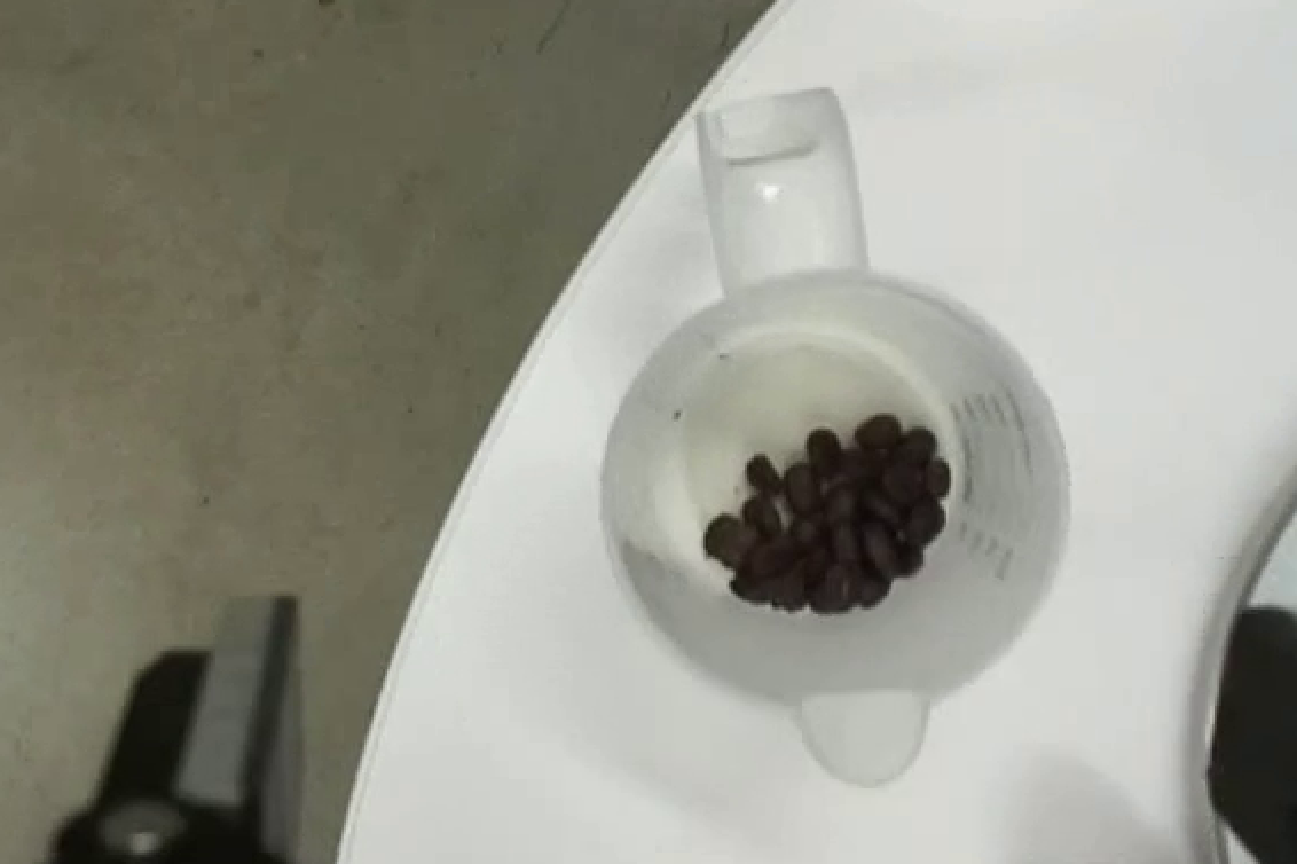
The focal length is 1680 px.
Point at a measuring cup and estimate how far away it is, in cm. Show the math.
Location: (1004, 503)
Endpoints: (620, 571), (977, 321)
Apparent span = sqrt((977 - 620)^2 + (571 - 321)^2) = 436 px
Real span ≈ 9.8 cm
Depth = focal length * real span / apparent span = 1680 * 9.8 / 436 = 37.8 cm
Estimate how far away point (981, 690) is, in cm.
38.8
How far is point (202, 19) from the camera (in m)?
1.157
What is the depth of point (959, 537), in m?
0.378
